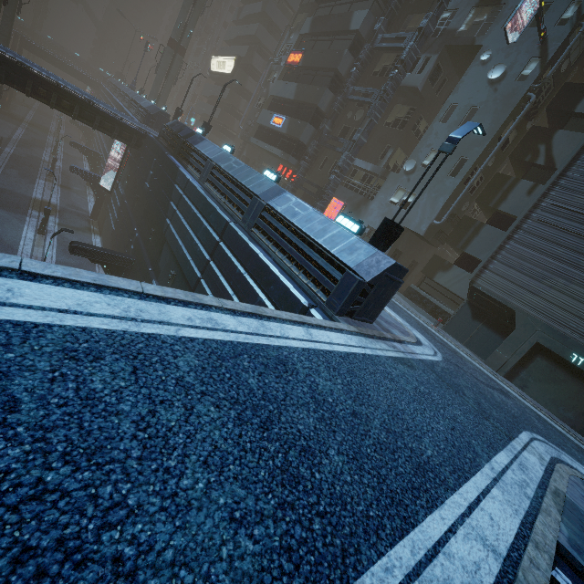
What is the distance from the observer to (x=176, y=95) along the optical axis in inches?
2798

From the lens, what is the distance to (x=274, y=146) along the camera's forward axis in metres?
28.8

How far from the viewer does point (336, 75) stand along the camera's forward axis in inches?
972

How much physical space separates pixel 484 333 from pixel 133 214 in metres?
25.5

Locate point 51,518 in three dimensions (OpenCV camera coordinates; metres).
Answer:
(-1.34, 1.26, 1.63)

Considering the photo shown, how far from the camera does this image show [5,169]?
32.2 meters

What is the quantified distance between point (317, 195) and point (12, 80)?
2214 centimetres

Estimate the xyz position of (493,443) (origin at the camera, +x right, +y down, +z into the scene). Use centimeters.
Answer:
(422, 316, 612)

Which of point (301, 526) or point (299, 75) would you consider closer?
point (301, 526)

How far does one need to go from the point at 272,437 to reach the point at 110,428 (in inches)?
58.4

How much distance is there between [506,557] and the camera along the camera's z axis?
11.1 ft

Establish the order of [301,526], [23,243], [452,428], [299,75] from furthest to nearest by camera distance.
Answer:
[299,75], [23,243], [452,428], [301,526]

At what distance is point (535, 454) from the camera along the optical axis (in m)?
6.90

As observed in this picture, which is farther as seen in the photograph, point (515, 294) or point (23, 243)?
point (23, 243)

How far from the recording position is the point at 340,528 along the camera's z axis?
253 cm

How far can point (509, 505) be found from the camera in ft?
14.3

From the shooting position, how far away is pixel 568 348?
40.3ft

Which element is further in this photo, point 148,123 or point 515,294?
point 148,123

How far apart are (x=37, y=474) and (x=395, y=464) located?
3.63 m

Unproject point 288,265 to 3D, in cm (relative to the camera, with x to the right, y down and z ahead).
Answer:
(-10, -85, 951)

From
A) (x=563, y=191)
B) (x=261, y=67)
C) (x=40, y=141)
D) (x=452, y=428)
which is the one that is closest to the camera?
(x=452, y=428)

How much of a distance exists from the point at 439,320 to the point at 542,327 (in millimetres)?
4184

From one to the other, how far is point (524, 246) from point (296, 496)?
16.5 metres
